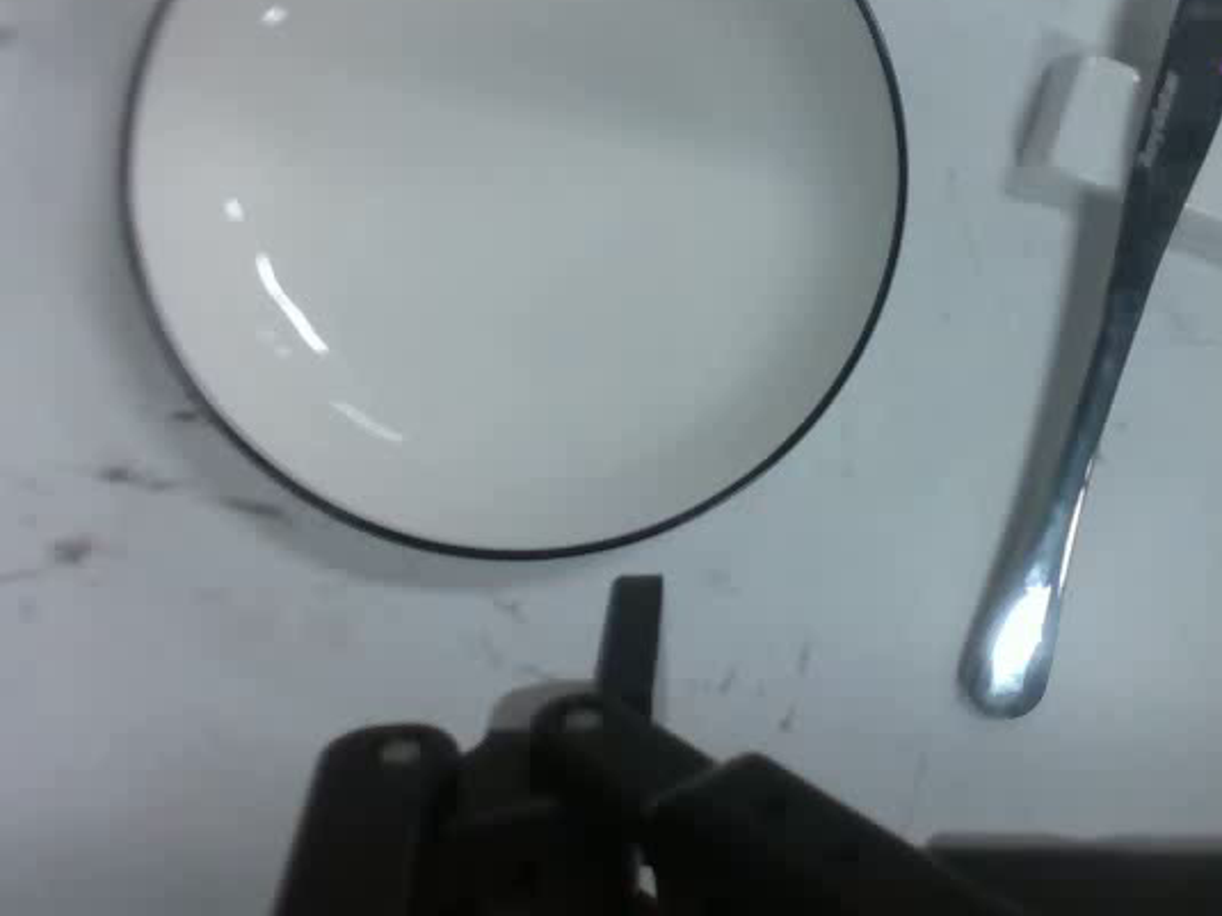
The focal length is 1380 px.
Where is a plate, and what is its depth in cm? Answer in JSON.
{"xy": [515, 188], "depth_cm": 34.6}
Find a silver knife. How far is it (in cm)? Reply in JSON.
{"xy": [1120, 300], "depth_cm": 36.0}
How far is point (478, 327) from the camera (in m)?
0.346
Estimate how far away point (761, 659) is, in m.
0.365
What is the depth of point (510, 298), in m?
0.347
